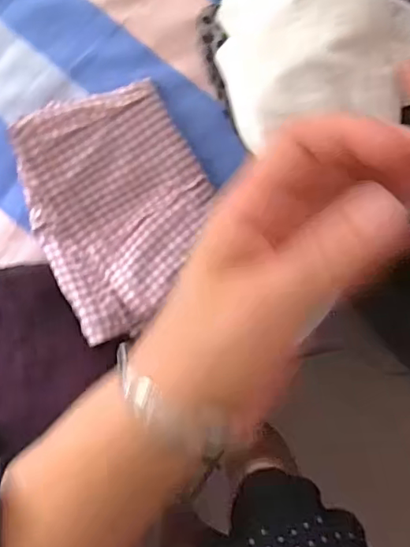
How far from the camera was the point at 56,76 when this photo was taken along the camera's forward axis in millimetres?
565

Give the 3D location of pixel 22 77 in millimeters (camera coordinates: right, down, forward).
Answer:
(-204, -218, 566)

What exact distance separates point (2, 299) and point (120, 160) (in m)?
0.197

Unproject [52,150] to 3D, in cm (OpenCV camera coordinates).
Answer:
(-15.5, -12.5, 52.8)

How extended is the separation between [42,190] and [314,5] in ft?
1.024

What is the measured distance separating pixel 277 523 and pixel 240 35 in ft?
1.660

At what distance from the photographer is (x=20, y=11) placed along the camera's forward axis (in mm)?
553

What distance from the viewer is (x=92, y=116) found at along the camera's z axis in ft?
1.739

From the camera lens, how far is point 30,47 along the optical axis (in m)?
0.559

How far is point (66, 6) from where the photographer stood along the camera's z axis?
1.823 feet

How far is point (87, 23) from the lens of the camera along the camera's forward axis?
0.559 metres

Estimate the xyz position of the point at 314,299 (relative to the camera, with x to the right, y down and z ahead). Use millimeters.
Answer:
(36, 7, 193)

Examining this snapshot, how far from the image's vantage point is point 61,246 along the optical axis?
579 mm

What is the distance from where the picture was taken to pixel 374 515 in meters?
1.026

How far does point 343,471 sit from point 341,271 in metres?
0.936

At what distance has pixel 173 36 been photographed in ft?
1.889
